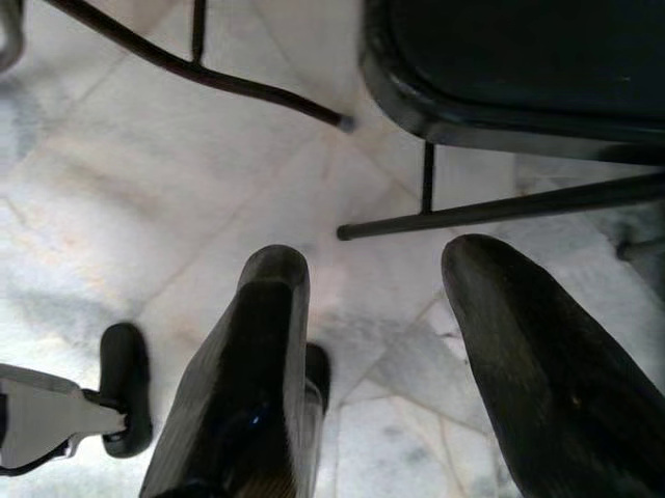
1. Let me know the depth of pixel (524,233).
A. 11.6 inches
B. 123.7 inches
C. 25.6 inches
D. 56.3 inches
C.
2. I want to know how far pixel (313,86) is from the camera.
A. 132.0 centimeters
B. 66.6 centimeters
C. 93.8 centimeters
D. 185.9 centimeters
B.
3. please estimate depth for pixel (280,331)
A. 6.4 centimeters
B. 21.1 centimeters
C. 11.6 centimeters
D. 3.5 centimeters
A.
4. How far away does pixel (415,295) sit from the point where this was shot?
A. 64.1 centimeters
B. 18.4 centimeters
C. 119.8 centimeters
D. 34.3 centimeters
A.
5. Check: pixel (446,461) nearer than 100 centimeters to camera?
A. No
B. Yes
B.
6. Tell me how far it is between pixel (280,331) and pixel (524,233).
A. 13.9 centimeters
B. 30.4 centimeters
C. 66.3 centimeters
C.
